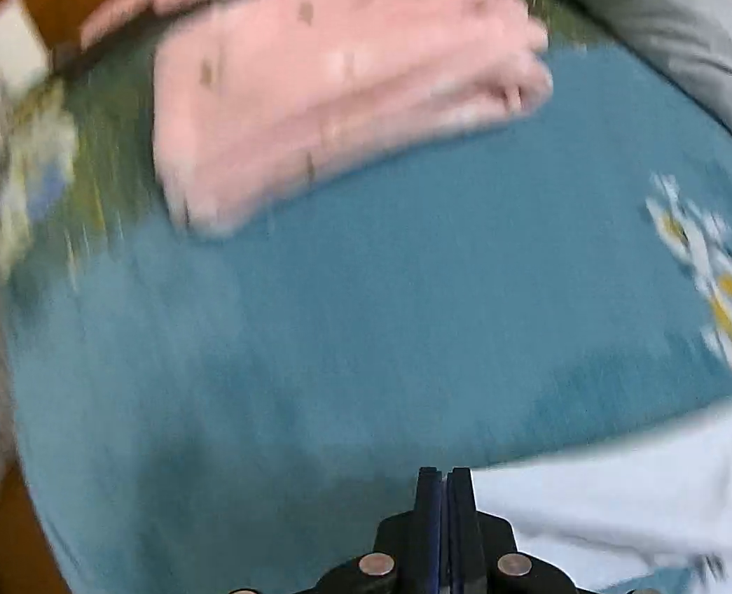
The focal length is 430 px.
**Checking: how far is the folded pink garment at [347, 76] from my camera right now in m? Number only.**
0.278

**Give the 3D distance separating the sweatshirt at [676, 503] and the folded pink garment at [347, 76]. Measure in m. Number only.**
0.341

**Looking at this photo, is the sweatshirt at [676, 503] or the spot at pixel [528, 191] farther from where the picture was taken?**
spot at pixel [528, 191]

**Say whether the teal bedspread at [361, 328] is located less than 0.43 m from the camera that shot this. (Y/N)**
Y

